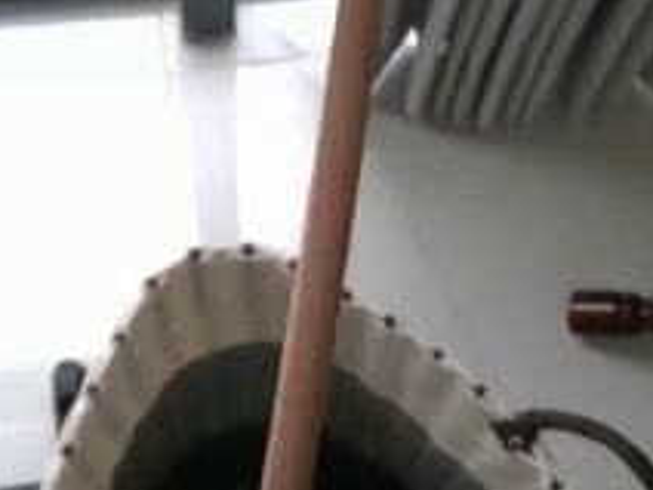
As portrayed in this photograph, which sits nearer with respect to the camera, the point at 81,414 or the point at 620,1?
the point at 81,414

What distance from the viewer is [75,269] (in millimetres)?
1134

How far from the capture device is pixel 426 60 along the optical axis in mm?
1127

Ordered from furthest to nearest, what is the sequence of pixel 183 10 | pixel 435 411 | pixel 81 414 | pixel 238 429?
pixel 183 10
pixel 238 429
pixel 435 411
pixel 81 414

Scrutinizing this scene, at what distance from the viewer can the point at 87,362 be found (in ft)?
3.582

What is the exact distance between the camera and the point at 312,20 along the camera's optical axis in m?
1.277

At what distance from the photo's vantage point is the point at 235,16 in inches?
47.89

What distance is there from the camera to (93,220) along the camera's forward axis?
115.7 centimetres

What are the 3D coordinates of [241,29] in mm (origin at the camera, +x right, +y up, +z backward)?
(-107, 269, -1264)

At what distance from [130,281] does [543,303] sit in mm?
476

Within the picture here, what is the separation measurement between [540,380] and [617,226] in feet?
0.718

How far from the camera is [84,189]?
1.169 metres

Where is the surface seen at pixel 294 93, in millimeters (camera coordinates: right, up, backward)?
(-41, 184, -1239)

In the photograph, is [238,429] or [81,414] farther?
[238,429]

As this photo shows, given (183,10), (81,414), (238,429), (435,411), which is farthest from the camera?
(183,10)

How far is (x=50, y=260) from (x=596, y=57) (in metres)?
0.657

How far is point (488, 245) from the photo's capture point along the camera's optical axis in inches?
46.96

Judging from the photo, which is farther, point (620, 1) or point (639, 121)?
point (639, 121)

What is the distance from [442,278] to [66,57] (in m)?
0.531

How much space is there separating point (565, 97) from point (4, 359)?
73.4cm

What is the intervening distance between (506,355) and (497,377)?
29 millimetres

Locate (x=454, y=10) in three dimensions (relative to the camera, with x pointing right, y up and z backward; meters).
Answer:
(0.128, 0.235, -1.034)

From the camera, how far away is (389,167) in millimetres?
1215
